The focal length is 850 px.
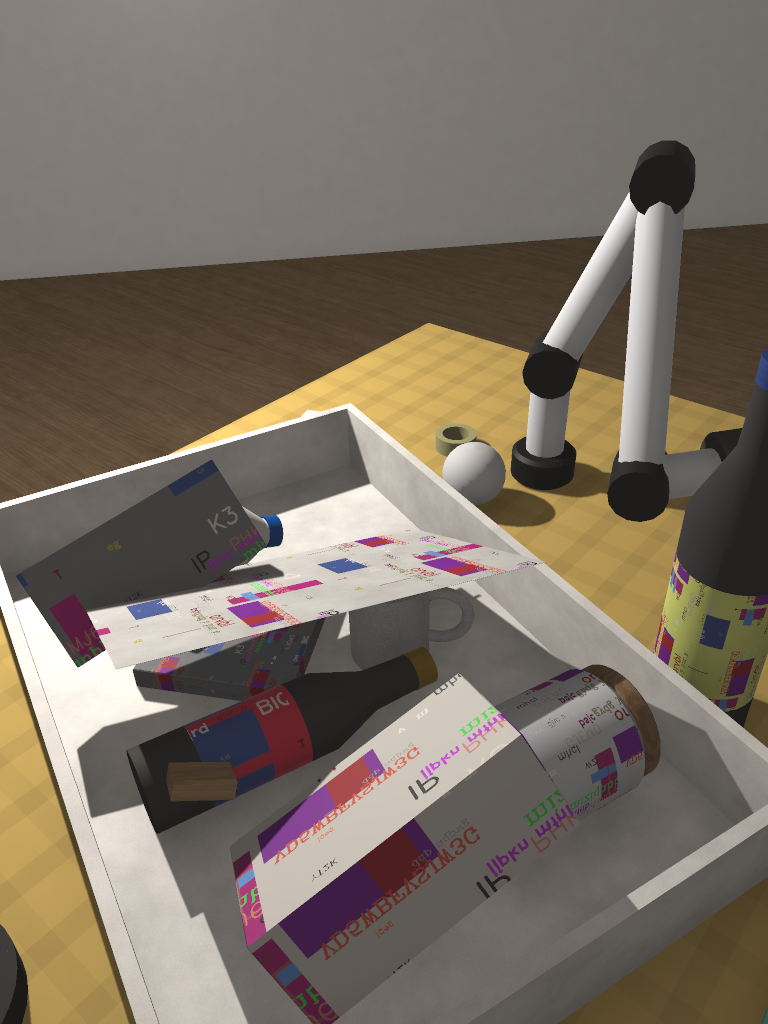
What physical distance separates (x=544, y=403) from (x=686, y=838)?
1.499 ft

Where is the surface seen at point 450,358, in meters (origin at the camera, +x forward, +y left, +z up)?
(1.214, -0.095, 0.219)

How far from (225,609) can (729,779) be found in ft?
1.18

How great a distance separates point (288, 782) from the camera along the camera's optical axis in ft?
2.03

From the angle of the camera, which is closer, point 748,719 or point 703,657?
point 703,657

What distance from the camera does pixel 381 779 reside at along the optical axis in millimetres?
459

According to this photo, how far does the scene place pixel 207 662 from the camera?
2.275 feet

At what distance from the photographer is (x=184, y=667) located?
689 millimetres

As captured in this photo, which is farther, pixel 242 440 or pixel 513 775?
pixel 242 440

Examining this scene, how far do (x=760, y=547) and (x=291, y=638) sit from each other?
371 millimetres

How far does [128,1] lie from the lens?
316.3cm

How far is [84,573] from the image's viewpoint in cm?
63.9

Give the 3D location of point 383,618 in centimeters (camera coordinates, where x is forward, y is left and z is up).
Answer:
(66.6, 0.0, -8.3)

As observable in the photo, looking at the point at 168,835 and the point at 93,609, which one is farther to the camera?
the point at 93,609

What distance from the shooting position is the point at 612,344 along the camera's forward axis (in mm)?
2983

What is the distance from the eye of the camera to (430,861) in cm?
42.1

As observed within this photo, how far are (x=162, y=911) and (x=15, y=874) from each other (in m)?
0.11
